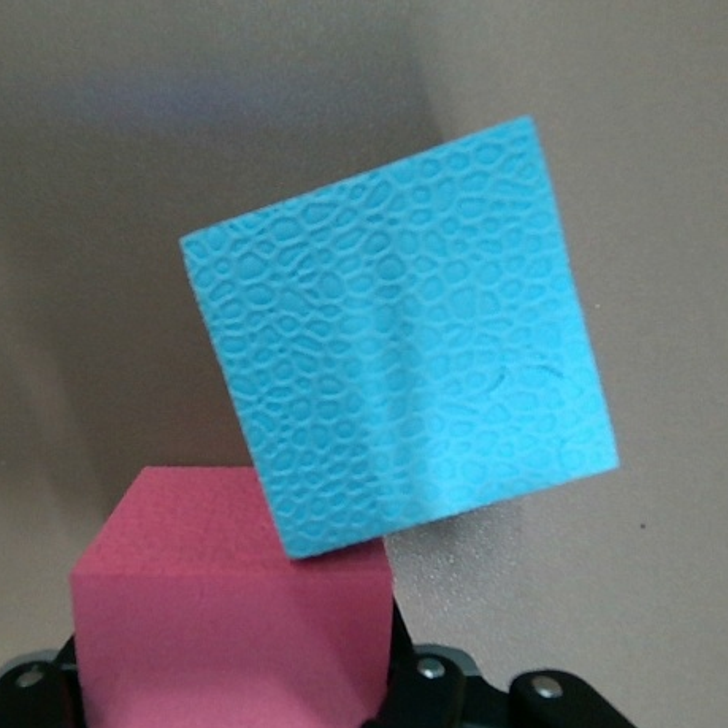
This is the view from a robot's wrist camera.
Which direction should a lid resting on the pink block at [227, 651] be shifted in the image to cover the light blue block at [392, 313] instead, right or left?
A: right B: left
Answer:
A
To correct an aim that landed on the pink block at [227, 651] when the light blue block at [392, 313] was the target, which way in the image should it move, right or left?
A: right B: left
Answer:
A
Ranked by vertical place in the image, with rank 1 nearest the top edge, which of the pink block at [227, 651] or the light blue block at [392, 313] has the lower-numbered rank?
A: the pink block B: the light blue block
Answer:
B
